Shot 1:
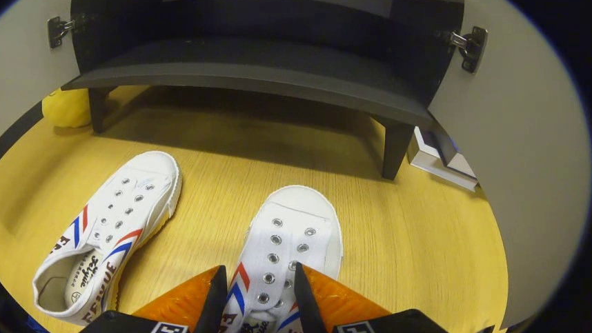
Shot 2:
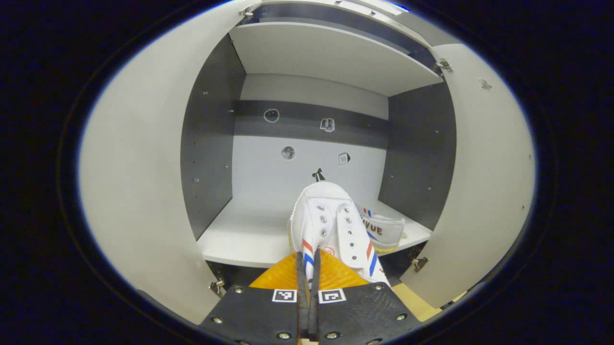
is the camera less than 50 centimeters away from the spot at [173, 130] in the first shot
yes
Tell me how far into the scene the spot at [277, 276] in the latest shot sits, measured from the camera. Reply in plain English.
I'd say 8.0 centimeters.
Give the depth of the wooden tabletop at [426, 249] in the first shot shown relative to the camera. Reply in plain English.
About 21.6 centimeters.
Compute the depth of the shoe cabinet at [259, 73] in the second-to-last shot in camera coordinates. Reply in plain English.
It's 19.2 centimeters away.
